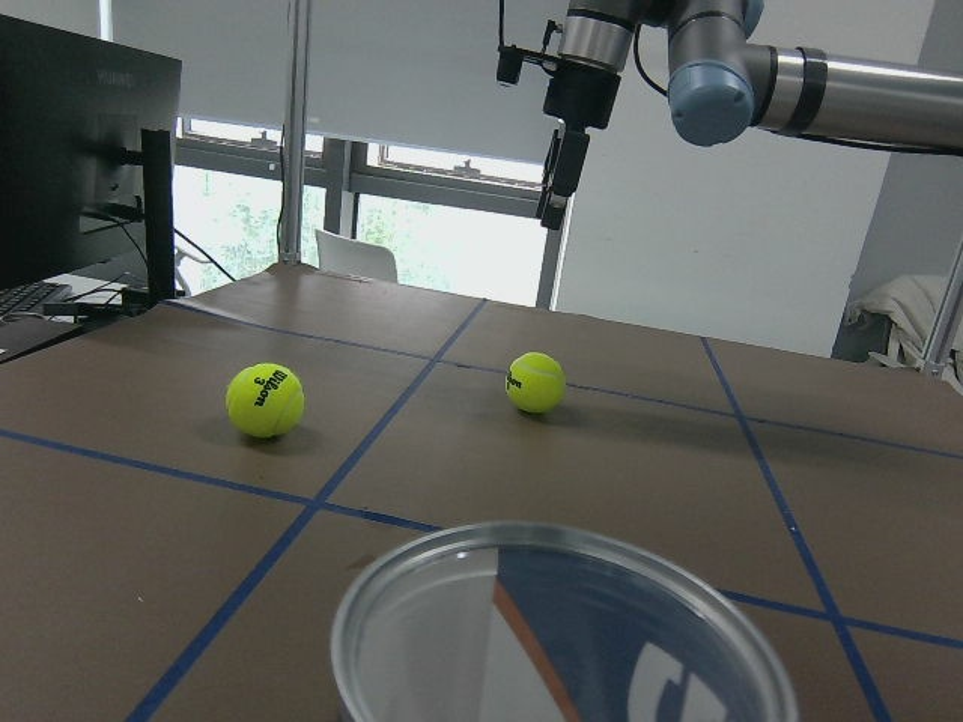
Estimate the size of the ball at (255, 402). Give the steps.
True size ≈ 6.7 cm
Opposite edges: (228, 409), (302, 391)
Size in the image = √((302 - 228)² + (409 - 391)²) = 76 px
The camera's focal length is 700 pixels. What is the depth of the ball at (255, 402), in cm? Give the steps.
Depth = focal length × true size / size in the image = 700 × 6.7 / 76 = 61.7 cm
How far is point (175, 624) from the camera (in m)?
0.409
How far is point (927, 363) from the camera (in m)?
1.210
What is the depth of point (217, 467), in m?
0.588
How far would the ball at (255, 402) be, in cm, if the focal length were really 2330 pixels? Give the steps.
Depth = focal length × true size / size in the image = 2330 × 6.7 / 76 = 205.4 cm
